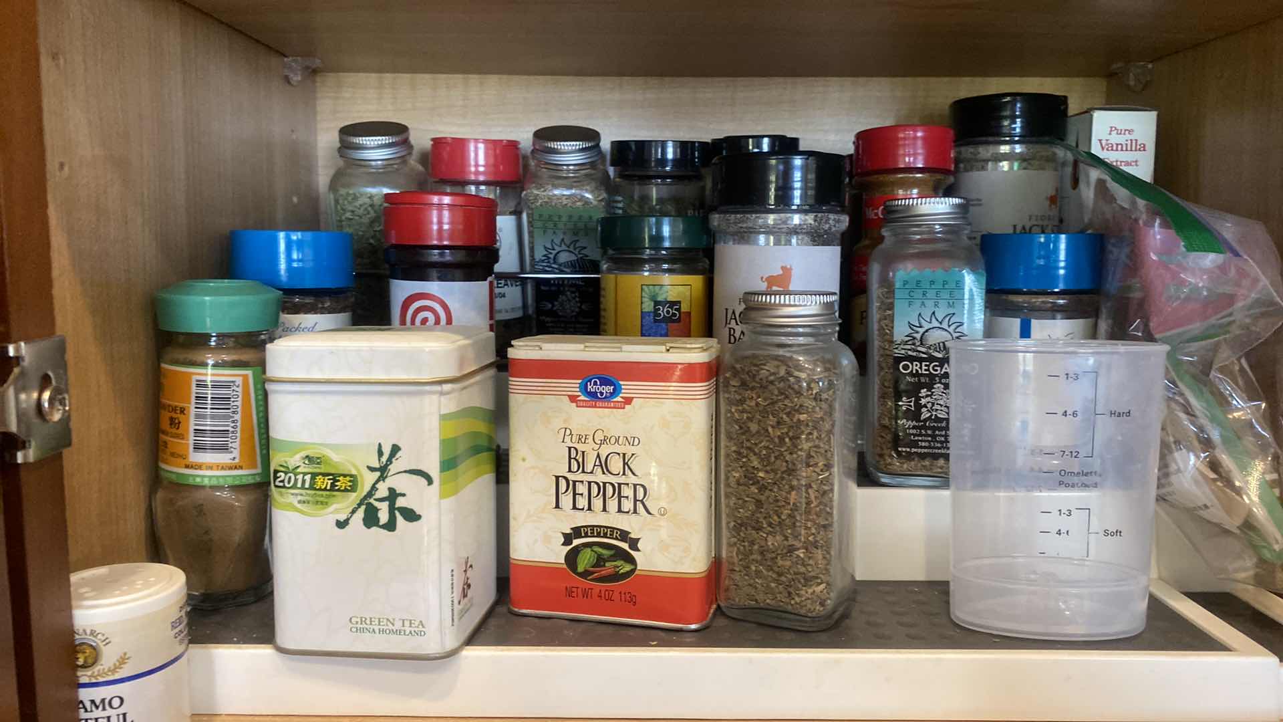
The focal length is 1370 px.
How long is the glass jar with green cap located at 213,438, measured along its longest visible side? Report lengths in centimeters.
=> 11.4 cm
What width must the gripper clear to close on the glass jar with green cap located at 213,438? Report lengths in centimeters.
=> 3.7 cm
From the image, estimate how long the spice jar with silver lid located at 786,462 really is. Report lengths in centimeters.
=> 11.1 cm
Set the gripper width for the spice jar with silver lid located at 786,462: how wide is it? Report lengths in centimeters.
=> 4.5 cm
